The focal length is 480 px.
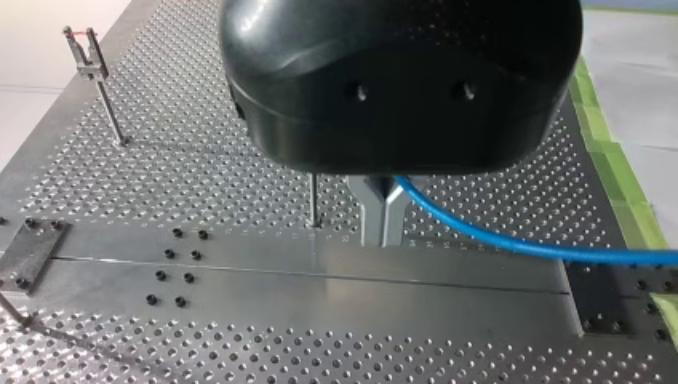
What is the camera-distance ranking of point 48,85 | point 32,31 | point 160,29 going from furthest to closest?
point 48,85
point 32,31
point 160,29

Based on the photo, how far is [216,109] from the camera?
2.414 ft

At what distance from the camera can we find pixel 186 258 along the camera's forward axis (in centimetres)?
55.0

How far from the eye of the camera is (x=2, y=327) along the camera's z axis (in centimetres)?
48.8

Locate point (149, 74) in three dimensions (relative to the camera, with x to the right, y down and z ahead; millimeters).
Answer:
(-314, -208, 791)

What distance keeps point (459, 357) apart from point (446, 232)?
6.24 inches

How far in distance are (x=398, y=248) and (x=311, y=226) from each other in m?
0.109

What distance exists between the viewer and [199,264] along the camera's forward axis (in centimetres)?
54.6

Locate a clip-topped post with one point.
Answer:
[90, 56]

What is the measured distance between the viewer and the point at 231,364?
1.537 ft

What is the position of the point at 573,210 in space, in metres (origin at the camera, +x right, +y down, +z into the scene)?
(0.290, 0.009, 0.616)

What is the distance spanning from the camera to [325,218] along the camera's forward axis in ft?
1.959

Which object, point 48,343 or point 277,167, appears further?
point 277,167

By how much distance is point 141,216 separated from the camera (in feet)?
1.936

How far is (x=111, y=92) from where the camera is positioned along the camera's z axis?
0.757 metres

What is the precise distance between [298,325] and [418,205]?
22.0 centimetres

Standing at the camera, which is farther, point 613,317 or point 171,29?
point 171,29

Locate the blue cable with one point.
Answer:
[512,245]

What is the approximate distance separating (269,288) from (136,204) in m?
0.213
